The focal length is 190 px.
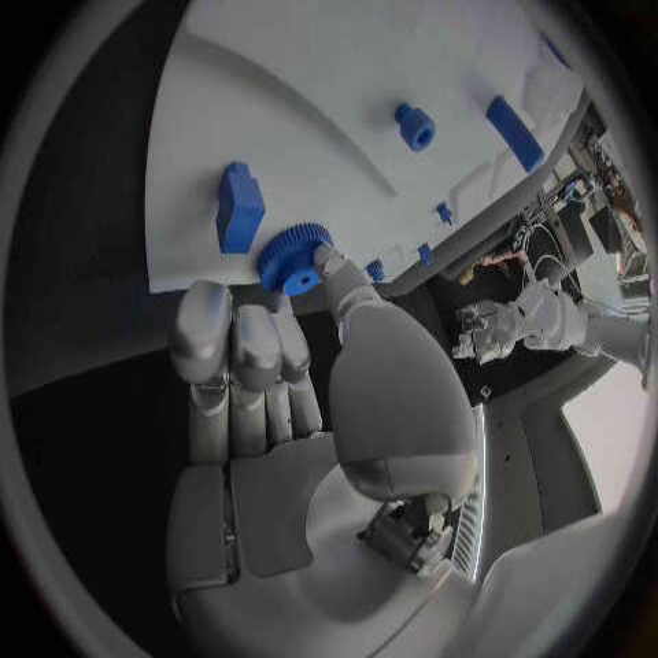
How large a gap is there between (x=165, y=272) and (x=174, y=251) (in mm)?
16

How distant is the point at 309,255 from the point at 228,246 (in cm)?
7.0

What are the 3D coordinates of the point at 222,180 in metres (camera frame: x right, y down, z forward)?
(-0.043, -0.051, 0.063)

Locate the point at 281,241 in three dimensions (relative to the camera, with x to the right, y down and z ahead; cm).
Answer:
(-2.7, -4.6, 11.4)

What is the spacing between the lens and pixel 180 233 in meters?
0.072

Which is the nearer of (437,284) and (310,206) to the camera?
(310,206)

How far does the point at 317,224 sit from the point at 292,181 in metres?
0.042

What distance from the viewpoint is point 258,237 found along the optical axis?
4.21 inches

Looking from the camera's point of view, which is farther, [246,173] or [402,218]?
[402,218]

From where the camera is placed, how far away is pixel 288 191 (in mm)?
87

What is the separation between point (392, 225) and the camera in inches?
6.59

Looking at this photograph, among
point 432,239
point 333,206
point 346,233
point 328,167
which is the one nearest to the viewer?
point 328,167

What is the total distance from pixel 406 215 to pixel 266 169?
0.145 metres

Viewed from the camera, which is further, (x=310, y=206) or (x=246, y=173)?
(x=310, y=206)

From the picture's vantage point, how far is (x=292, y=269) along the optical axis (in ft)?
0.418

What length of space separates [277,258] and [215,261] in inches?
1.62

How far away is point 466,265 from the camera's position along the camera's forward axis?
114.4 centimetres

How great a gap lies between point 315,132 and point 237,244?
2.02 inches

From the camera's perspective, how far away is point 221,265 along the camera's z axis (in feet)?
0.361

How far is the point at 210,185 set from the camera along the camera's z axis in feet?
0.205

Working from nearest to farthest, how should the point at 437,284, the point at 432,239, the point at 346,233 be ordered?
the point at 346,233, the point at 432,239, the point at 437,284

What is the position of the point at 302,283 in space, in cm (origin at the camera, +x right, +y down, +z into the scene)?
(-1.7, -2.9, 14.4)

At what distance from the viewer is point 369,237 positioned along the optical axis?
17.1cm
